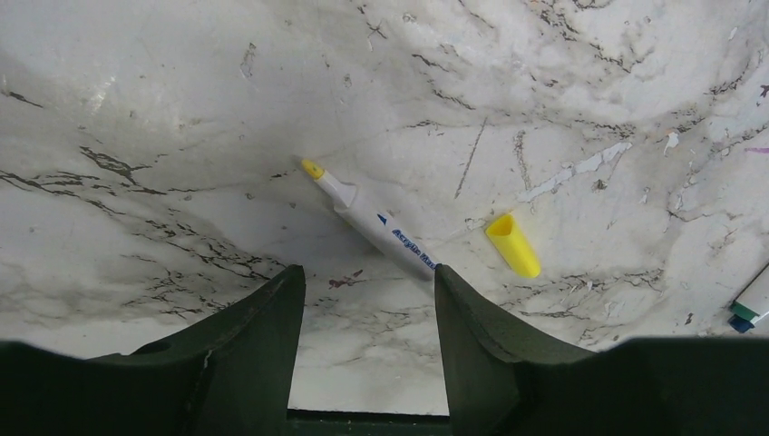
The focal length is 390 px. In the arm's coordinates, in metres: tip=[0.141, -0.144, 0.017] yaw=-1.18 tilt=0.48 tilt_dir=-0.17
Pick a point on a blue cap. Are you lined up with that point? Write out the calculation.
Blue cap: at (741, 324)
Spot straight below the gripper: (363, 259)
Offset right in the picture ≈ 0.239 m
Offset up in the picture ≈ -0.084 m
Picture right, in the arm's axes = (cos(yaw), sin(yaw)) = (cos(-1.18), sin(-1.18)) = (0.381, -0.925)
Picture up, in the arm's axes = (-sin(yaw), cos(yaw)) = (0.925, 0.381)
Move = offset right · picture right + offset up · picture up = 0.239 · (0.381, -0.925) + (-0.084) · (0.925, 0.381) = (0.013, -0.253) m
Target = tip + move = (0.141, -0.144) + (0.013, -0.253) = (0.154, -0.397) m
Length of the move = √(0.013² + (-0.253)²) = 0.253 m
Lined up (within 0.02 m)? 0.253 ≥ 0.02, so no
